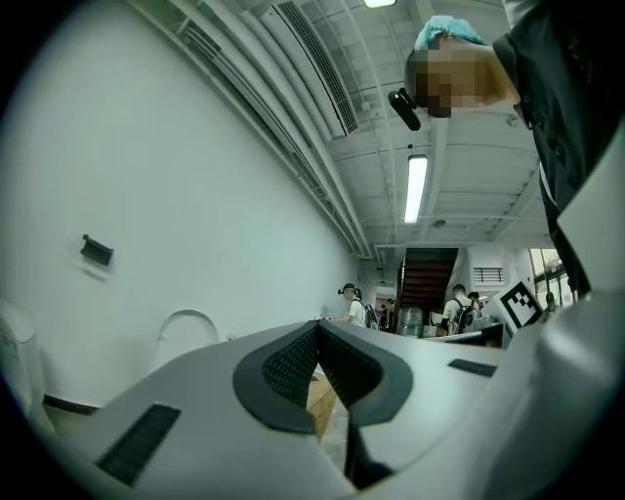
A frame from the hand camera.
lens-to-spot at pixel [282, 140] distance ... 1.32 meters
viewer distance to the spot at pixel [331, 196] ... 1.84 meters
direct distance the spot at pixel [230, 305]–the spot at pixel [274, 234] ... 0.75 meters
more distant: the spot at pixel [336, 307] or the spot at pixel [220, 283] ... the spot at pixel [336, 307]
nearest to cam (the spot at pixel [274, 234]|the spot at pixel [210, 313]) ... the spot at pixel [210, 313]
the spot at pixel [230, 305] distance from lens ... 1.00 meters
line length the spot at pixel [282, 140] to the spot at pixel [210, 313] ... 1.70 meters
